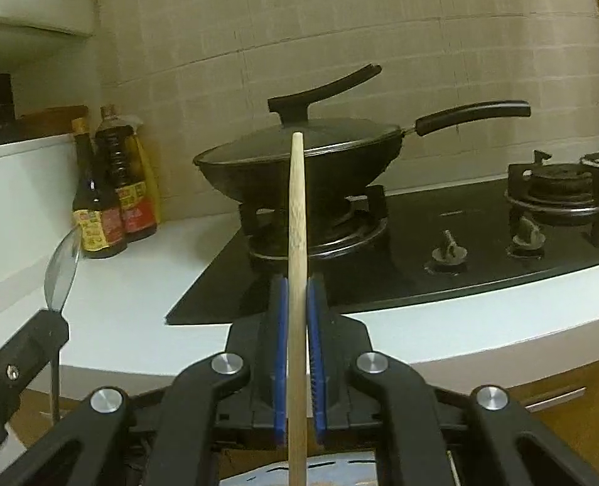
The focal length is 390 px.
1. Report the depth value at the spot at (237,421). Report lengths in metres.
The depth of the spot at (237,421) is 0.071 metres.
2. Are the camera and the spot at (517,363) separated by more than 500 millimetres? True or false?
False
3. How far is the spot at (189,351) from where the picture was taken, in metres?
From the lens, the spot at (189,351) is about 0.346 metres away.
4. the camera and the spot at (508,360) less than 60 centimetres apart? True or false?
True
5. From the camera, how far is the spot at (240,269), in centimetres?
Looking through the camera, the spot at (240,269) is about 51.6 centimetres away.
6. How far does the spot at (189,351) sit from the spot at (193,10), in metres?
The actual distance between the spot at (193,10) and the spot at (189,351) is close to 0.747 metres.
